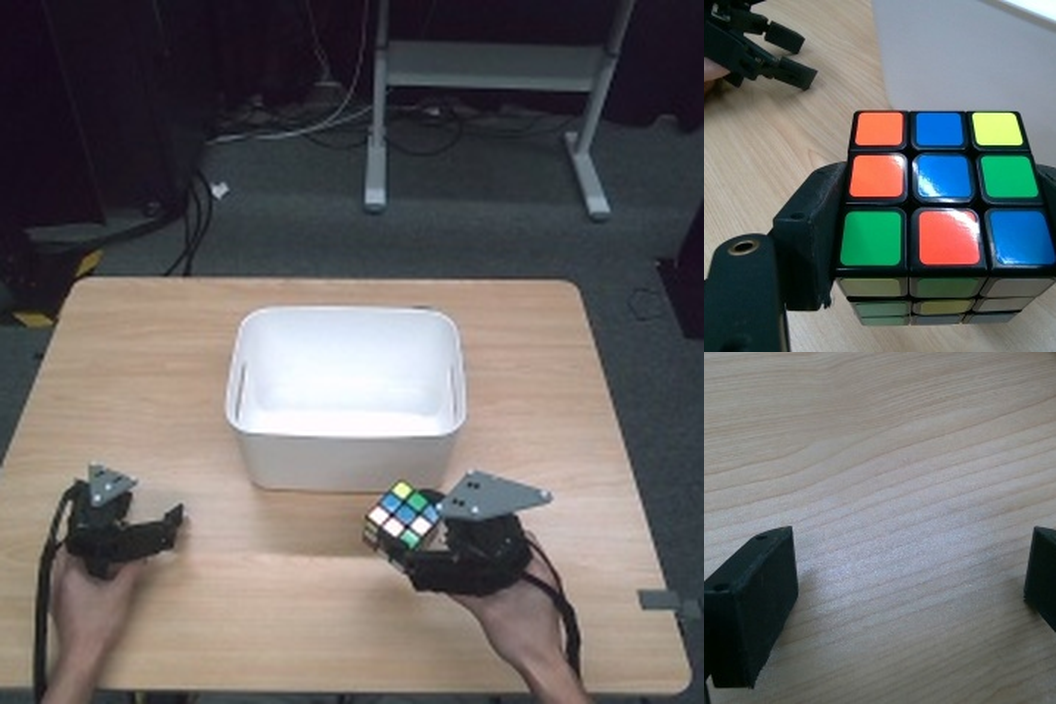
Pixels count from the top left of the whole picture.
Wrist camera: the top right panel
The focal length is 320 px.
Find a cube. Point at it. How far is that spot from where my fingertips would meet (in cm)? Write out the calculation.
Where the fingertips would meet: at (938, 194), depth ≈ 11.2 cm
Cube: at (946, 192), depth ≈ 9.1 cm
Forward = object depth − fingertip depth = 9.1 − 11.2 = -2.1 cm
Right of the fingertips ≈ 0.1 cm
Down from the fingertips ≈ -0.2 cm
Distance = √(forward² + right² + down²) = √((-2.1)² + 0.1² + (-0.2)²) = 2.1 cm
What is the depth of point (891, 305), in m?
0.097
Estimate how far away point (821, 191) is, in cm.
8.0
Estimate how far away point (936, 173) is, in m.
0.095
